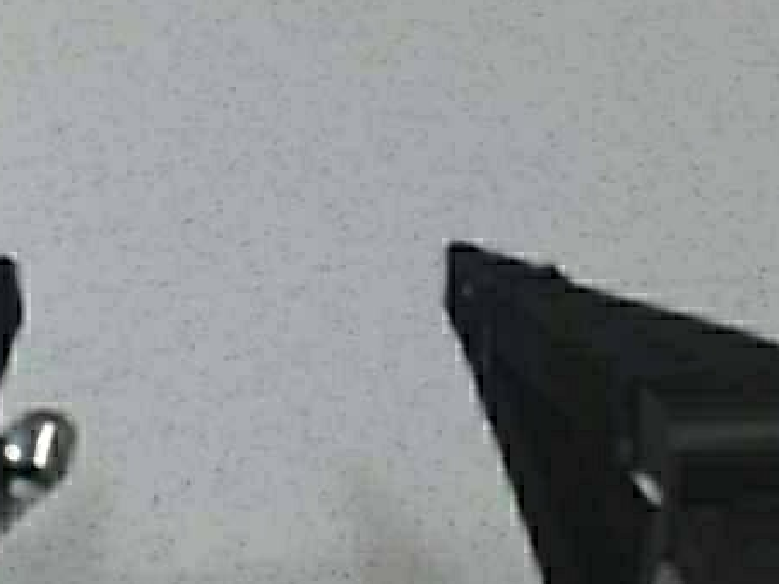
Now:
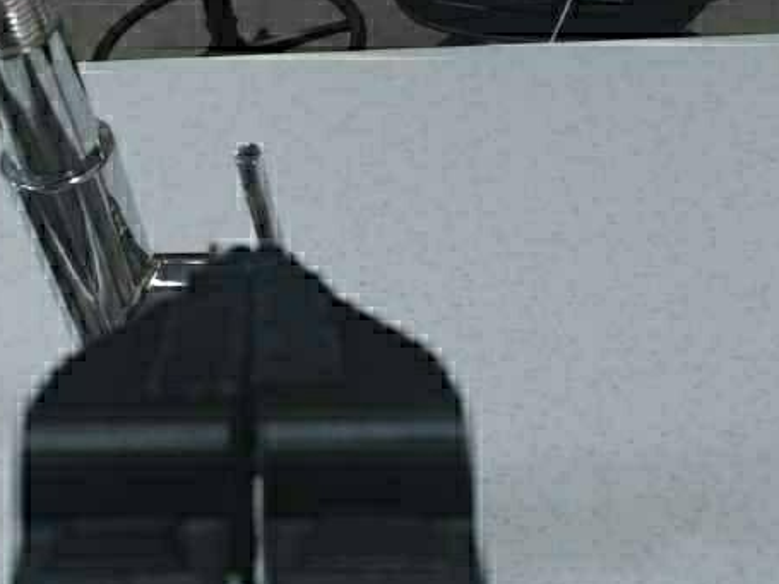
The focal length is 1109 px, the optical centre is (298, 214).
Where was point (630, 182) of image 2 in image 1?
[465, 84]
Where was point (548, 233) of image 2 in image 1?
[345, 165]
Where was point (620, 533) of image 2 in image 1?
out of view
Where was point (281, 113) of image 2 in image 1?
out of view
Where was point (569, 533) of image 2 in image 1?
out of view
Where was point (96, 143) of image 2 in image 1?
out of view
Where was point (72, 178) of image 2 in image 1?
out of view
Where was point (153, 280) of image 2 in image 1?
out of view
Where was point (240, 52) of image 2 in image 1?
out of view
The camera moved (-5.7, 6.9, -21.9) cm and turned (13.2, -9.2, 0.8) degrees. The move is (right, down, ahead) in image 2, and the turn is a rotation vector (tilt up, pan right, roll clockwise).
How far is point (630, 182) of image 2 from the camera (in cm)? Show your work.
Same point in image 1: (465, 84)
Lens distortion: small
With the camera's turn undone = (465, 84) rotated by (-13.2, 9.2, -0.8) degrees = (654, 337)
Parallax in y = 337 - 182 = 155 px
Pixels from centre = 337 - 214 = 123 px
Depth = (focal length · move down - pixels from centre · move ahead) / parallax = (1109 · 6.9 - 123 · (-21.9)) / 155 = (7652.1 - (-2693.7)) / 155 = 10345.8 / 155 = 66.7 cm
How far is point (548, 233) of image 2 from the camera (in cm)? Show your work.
Same point in image 1: (345, 165)
Lens distortion: small
With the camera's turn undone = (345, 165) rotated by (-13.2, 9.2, -0.8) degrees = (530, 423)
Parallax in y = 423 - 233 = 190 px
Pixels from centre = 423 - 214 = 209 px
Depth = (focal length · move down - pixels from centre · move ahead) / parallax = (1109 · 6.9 - 209 · (-21.9)) / 190 = (7652.1 - (-4577.1)) / 190 = 12229.2 / 190 = 64.4 cm
